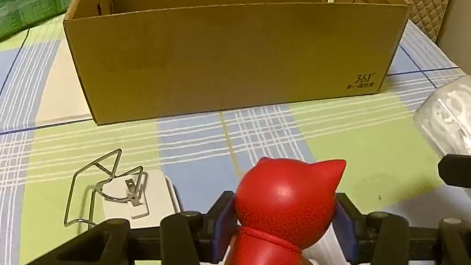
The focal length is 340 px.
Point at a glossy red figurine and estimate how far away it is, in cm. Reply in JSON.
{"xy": [283, 198], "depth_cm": 12.9}
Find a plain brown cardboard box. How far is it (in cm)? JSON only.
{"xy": [176, 25], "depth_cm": 26.0}
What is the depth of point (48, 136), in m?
0.29
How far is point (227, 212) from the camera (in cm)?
12.5
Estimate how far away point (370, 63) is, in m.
0.37
